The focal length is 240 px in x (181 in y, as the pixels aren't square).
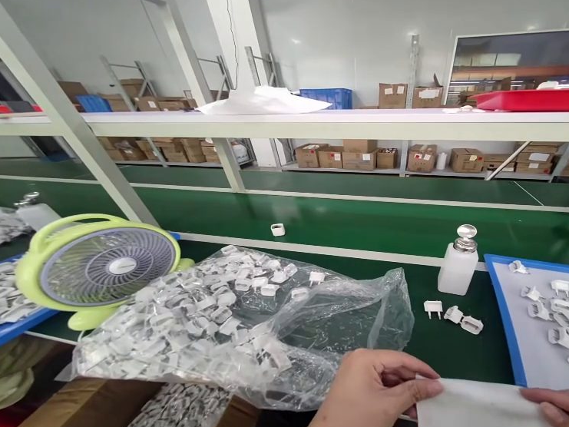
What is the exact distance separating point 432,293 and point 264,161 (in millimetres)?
3950

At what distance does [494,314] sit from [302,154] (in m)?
3.50

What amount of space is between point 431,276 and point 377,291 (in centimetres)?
15.9

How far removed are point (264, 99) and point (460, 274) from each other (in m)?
0.59

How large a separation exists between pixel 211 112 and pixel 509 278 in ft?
2.69

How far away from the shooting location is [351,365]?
9.17 inches

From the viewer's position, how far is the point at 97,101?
4593 millimetres

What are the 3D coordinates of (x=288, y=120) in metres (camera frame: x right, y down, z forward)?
(0.013, -0.262, 0.527)

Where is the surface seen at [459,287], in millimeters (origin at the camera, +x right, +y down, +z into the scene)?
(354, 208, 417)

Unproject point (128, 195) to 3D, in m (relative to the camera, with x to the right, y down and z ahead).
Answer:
(-0.411, -0.067, 0.856)

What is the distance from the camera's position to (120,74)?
13.379ft

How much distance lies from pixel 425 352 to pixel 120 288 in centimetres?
59.9

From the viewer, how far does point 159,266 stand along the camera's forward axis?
0.65 metres

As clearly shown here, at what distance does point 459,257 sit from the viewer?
1.238 ft

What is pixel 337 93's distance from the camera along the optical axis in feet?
9.28

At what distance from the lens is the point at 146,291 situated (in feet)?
1.88

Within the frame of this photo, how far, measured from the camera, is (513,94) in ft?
1.00

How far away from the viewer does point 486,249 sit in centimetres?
140.1
